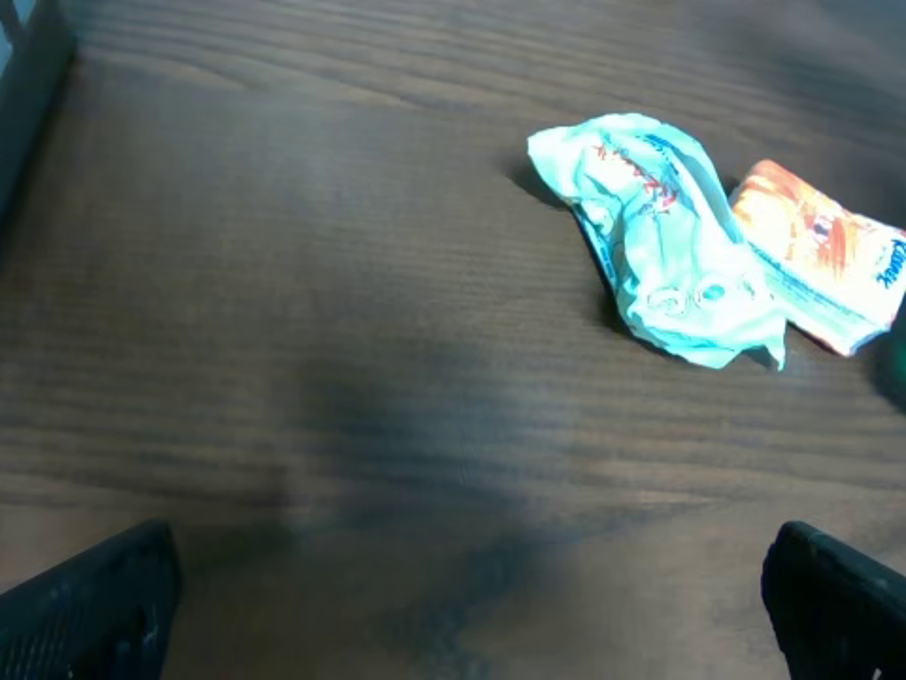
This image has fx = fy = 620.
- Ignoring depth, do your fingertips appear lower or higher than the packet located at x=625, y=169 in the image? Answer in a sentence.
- The fingertips are lower in the image.
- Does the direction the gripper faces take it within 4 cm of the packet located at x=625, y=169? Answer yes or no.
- No
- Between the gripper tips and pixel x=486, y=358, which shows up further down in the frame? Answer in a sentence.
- In the frame, the gripper tips appear further down.
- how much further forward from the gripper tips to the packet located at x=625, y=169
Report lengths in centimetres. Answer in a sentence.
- Along the tool axis, the packet located at x=625, y=169 sits beyond the tool tip by 16.0 cm.
